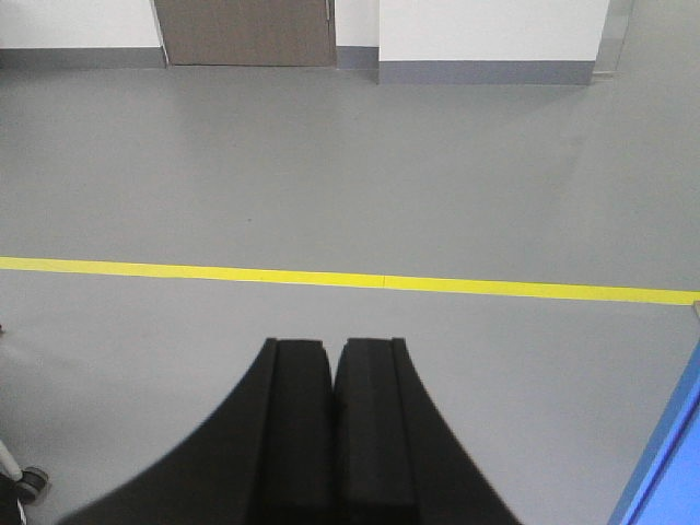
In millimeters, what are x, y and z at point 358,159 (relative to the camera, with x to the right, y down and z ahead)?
(77, -295, 2025)

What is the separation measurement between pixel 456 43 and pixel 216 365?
188.1 cm

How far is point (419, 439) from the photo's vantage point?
0.087 metres

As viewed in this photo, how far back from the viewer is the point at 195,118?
2401mm

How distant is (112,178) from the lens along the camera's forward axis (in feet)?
6.569

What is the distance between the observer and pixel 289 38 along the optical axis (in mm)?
2788

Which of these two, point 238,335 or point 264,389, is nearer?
point 264,389

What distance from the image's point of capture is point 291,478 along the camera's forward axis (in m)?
0.083

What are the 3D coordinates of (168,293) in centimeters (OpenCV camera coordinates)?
(-45.9, 15.3, 146.9)

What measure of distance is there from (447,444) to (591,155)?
2084 mm

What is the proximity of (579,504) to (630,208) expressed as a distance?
102.6 centimetres

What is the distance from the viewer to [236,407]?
9.4 centimetres

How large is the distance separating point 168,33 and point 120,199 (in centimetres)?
136.8

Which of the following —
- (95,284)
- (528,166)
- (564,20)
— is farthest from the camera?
(564,20)

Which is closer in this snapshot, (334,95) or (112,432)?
(112,432)

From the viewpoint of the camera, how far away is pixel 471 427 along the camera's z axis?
1088 millimetres

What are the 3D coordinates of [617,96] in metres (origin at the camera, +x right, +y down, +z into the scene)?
(1.201, -0.605, 2.332)

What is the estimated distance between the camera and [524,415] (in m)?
1.102

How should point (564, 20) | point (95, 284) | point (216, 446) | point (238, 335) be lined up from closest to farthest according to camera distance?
point (216, 446) < point (238, 335) < point (95, 284) < point (564, 20)

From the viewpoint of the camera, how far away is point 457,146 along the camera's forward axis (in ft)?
6.762

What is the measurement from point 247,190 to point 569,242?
104.8 centimetres

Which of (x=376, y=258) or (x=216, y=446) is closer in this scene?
(x=216, y=446)

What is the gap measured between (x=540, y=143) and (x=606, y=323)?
0.936m
